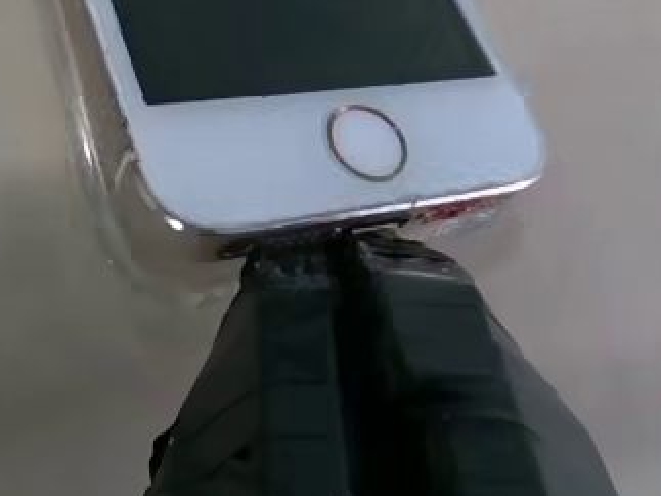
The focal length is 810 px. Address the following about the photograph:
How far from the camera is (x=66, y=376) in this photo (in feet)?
0.323

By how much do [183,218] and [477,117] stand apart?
4.0 centimetres

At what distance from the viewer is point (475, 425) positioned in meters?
0.064

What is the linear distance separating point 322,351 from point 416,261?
0.021 meters

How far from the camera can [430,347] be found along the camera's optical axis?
70 mm

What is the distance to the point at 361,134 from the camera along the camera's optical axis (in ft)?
0.319

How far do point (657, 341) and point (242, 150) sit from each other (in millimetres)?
74

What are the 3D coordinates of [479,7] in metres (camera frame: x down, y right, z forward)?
(-0.041, 0.025, 0.139)

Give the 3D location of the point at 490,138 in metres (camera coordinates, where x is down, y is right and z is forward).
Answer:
(-0.014, 0.020, 0.103)

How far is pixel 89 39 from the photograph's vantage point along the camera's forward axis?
93 mm

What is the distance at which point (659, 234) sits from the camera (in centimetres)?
13.4

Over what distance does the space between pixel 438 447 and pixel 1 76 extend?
8.1 cm

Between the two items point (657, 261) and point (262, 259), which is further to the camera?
point (657, 261)

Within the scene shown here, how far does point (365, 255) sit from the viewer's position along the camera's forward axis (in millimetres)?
86

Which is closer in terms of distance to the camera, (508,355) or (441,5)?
(508,355)

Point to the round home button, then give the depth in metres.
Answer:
(365, 138), 0.097 metres

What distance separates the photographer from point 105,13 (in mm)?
93

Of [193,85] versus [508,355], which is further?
[193,85]
